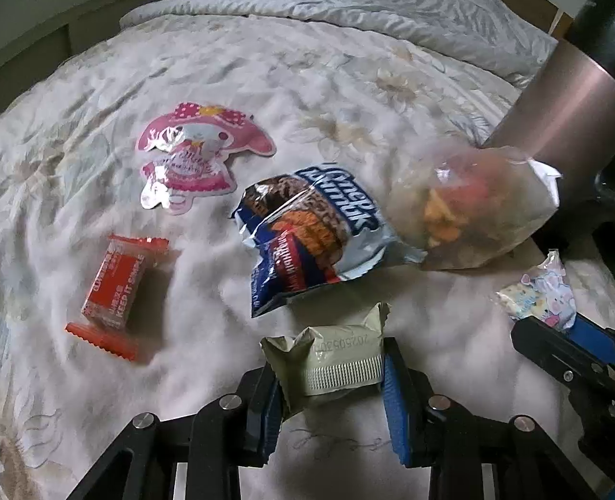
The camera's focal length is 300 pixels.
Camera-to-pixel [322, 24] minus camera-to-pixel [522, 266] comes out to thirty-one centimetres.
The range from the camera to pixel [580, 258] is nineteen centimetres.
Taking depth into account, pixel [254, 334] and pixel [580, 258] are twenty-nine centimetres apart.
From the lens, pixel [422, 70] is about thirty-seven centimetres away.
